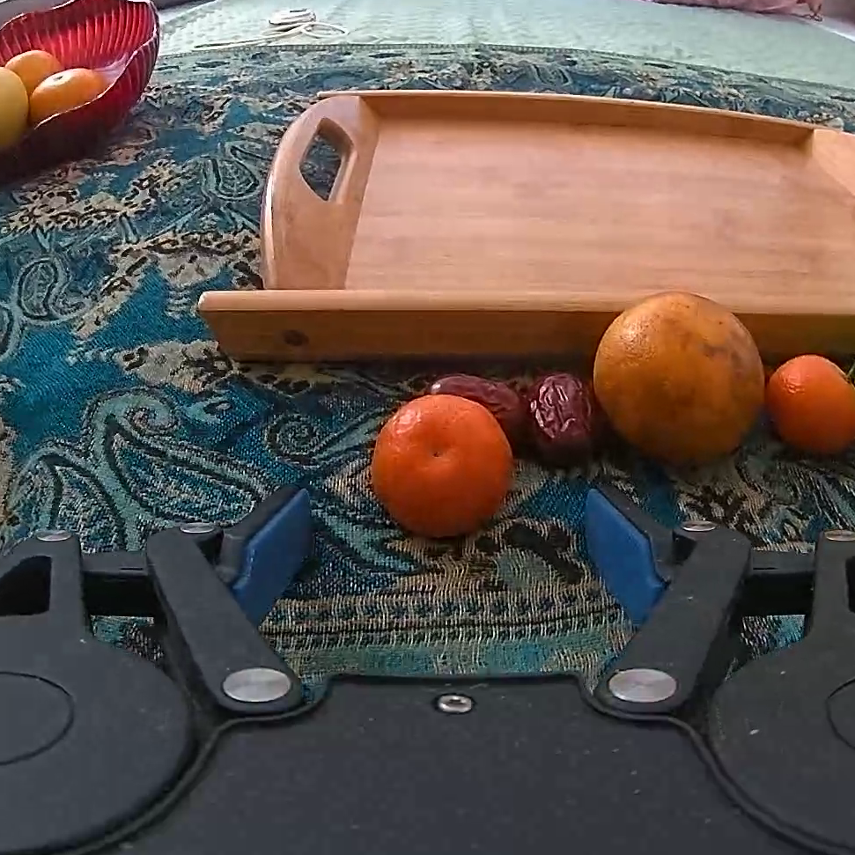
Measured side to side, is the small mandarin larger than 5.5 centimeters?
No.
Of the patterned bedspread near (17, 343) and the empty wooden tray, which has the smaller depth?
Between the patterned bedspread and the empty wooden tray, the one that comes first in depth is the patterned bedspread.
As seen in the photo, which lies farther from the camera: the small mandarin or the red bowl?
Checking the small mandarin against the red bowl, the farther from the camera turns out to be the red bowl.
